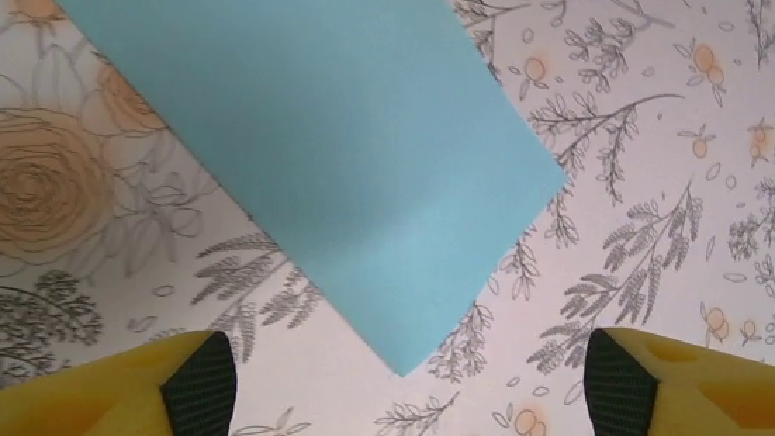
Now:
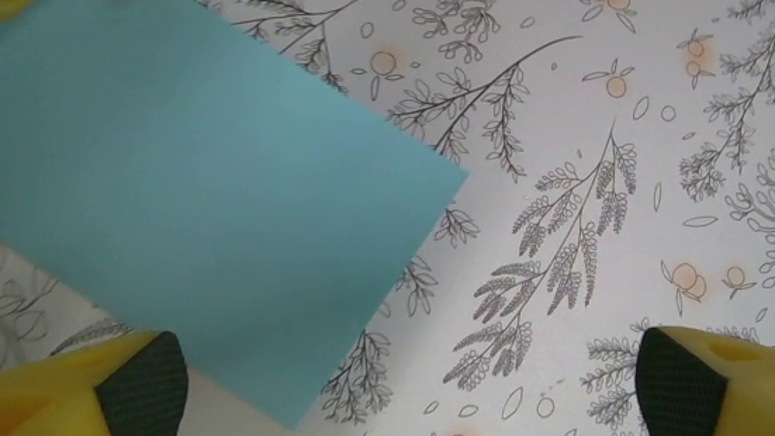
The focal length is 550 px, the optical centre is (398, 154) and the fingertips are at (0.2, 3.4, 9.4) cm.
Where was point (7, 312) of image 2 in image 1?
[166, 203]
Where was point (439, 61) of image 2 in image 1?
[577, 82]
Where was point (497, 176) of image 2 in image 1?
[601, 196]
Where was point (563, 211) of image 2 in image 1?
[642, 240]
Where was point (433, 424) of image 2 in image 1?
[512, 396]
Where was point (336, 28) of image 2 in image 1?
[504, 25]
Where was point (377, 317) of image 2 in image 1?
[486, 292]
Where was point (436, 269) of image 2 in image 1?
[540, 263]
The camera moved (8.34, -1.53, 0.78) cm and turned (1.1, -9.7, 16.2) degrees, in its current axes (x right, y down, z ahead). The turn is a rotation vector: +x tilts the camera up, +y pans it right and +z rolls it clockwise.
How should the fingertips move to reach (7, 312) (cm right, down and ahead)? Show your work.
Match in image 1: (166, 203)
Lens distortion: small
With the camera's turn undone = (166, 203) rotated by (-1.1, 9.7, -16.2) degrees = (290, 258)
Shift in x = 290 − 7 = 283 px
Pixels from centre = 290 − 398 = -108 px
Depth = (focal length × move right − pixels from centre × move ahead) / shift = (550 × 8.34 − (-108) × 0.78) / 283 = (4587 − (-84.24)) / 283 = 4671.24 / 283 = 16.5 cm
Right of the camera ≈ -11.9 cm
Down from the camera ≈ 4.8 cm
Offset = (right, down, depth) − fingertips = (-11.9, 4.8, 16.5) − (0.2, 3.4, 9.4) = (-12.1, 1.4, 7.1) cm
Would the fingertips close on that exact spot? no
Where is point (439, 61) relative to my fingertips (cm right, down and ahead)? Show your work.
Match in image 1: (577, 82)
Lens distortion: small
With the camera's turn undone = (577, 82) rotated by (-1.1, 9.7, -16.2) degrees = (656, 24)
Shift in x = 656 − 439 = 217 px
Pixels from centre = 656 − 398 = 258 px
Depth = (focal length × move right − pixels from centre × move ahead) / shift = (550 × 8.34 − 258 × 0.78) / 217 = (4587 − 201.24) / 217 = 4385.76 / 217 = 20.2 cm
Right of the camera = (x − centre x) × depth / focal length = (439 − 398) × 20.2 / 550 = 1.5 cm
Down from the camera = (y − centre y) × depth / focal length = (61 − 154) × 20.2 / 550 = -3.4 cm
Offset = (right, down, depth) − fingertips = (1.5, -3.4, 20.2) − (0.2, 3.4, 9.4) = (1.3, -6.8, 10.8) cm
Would the fingertips close on that exact spot? no
